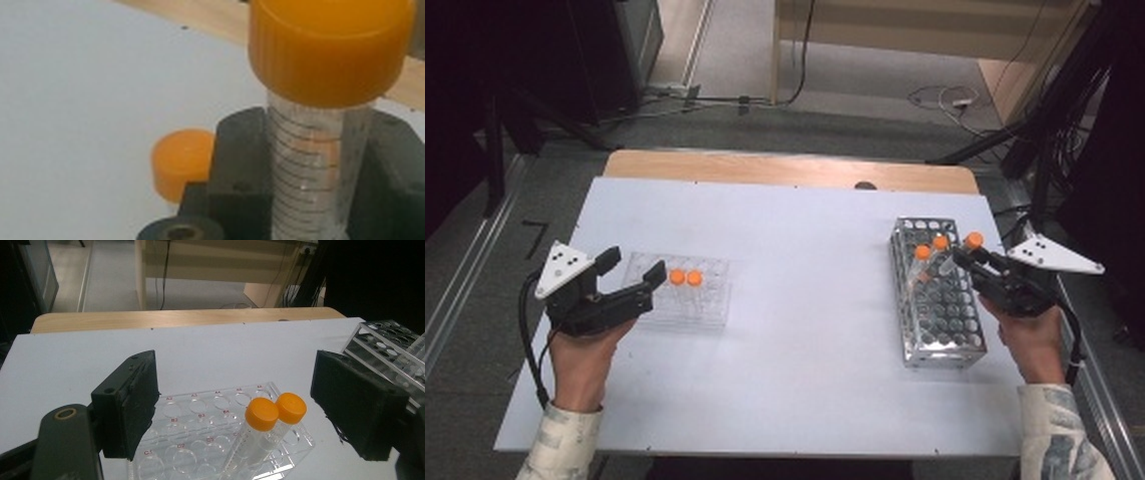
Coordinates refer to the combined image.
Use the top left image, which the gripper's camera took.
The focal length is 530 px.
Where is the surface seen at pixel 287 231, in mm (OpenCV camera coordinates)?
(14, 20, 93)

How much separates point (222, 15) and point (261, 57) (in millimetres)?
458

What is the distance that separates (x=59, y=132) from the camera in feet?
1.170

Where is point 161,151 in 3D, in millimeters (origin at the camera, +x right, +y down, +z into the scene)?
(-14, 9, 148)

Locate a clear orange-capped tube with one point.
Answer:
(316, 112)

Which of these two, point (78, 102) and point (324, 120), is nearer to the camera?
point (324, 120)

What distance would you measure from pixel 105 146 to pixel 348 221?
266 mm

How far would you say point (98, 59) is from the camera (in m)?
0.422

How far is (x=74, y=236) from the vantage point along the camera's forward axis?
288 mm

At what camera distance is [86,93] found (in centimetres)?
38.9

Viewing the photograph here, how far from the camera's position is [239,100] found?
37.9cm

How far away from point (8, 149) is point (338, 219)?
293 millimetres

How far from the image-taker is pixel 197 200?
0.088m

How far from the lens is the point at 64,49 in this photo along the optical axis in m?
0.432

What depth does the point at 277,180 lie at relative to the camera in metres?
0.086

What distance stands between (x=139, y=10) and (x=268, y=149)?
1.353ft

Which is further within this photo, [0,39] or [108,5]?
[108,5]

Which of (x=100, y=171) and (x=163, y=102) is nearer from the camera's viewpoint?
(x=100, y=171)
